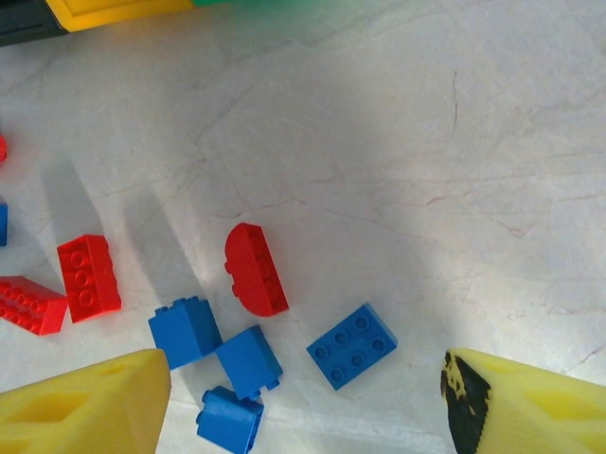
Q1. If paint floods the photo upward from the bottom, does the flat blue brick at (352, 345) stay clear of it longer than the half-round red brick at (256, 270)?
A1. no

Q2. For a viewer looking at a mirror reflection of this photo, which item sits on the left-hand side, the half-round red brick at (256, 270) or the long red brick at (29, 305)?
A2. the half-round red brick

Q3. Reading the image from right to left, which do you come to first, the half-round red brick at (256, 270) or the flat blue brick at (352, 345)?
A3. the flat blue brick

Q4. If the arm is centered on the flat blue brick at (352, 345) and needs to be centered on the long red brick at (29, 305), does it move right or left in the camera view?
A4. left

